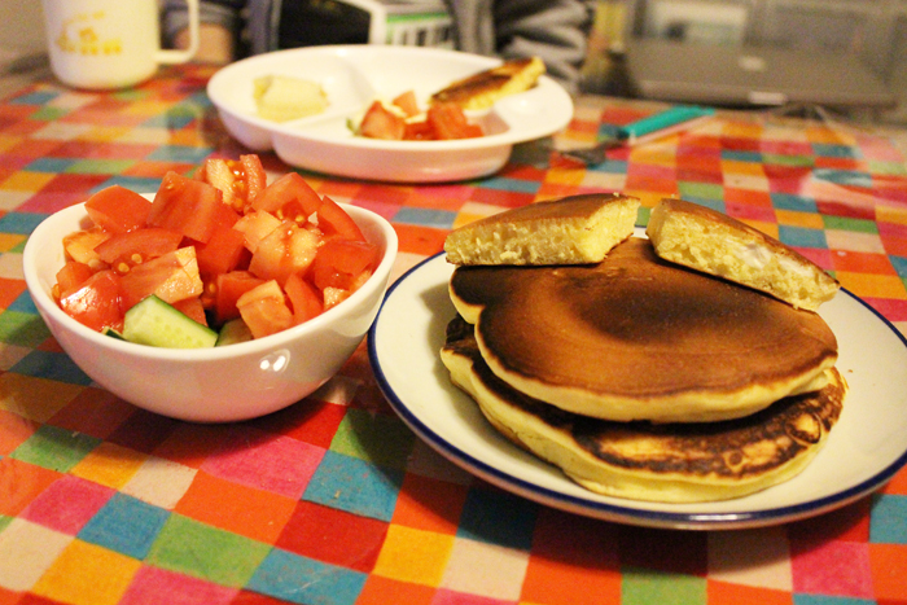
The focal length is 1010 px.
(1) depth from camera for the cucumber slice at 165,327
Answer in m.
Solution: Approximately 0.326 m
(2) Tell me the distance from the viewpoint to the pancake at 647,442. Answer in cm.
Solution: Approximately 31.0 cm
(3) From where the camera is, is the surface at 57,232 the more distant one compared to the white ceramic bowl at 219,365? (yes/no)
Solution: Yes
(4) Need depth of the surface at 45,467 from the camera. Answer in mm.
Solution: Approximately 347 mm
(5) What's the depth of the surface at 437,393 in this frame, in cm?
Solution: Approximately 35.5 cm
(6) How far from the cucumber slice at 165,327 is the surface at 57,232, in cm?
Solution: Approximately 7.8 cm
